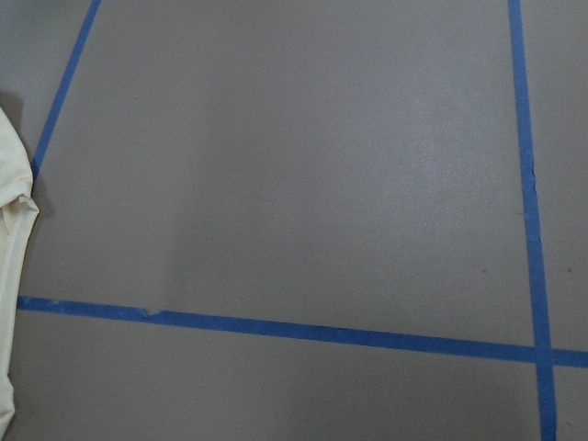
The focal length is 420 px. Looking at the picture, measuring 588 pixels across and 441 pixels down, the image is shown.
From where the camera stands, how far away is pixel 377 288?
293mm

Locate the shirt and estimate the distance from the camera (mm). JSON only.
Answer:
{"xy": [9, 230], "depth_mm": 339}

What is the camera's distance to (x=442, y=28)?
36.8 centimetres

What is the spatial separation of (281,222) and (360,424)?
0.477 ft

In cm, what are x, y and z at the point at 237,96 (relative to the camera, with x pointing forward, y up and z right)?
(36.6, 10.6, -5.0)

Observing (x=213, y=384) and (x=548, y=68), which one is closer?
(x=213, y=384)

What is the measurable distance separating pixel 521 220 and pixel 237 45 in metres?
0.279

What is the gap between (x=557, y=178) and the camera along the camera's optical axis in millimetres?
307

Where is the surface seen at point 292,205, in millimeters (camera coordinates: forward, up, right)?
(323, 10, -2)

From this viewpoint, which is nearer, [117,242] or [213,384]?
[213,384]

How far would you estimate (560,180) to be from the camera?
0.306 metres

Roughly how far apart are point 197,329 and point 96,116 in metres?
0.214

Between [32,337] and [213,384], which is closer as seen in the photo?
[213,384]

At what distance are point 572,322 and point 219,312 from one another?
9.18 inches

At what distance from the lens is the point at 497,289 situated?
0.284m

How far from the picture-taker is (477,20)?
1.203 ft

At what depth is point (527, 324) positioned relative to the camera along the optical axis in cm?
27.4

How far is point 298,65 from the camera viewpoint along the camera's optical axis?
1.216ft
